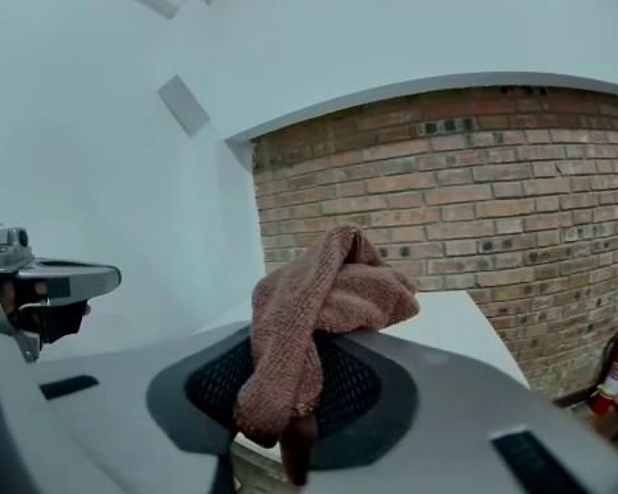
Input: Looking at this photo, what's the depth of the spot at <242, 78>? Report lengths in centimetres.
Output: That's 64.9cm.
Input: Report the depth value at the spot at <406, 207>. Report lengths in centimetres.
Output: The camera is 69.0cm from the spot at <406, 207>.
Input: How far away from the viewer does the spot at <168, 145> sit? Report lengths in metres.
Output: About 0.646m.
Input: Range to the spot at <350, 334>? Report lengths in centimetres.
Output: The camera is 8.8cm from the spot at <350, 334>.
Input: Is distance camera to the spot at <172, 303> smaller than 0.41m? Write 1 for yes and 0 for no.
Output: 0
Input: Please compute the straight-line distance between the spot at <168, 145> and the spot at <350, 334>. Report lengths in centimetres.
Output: Straight line: 93.6cm.
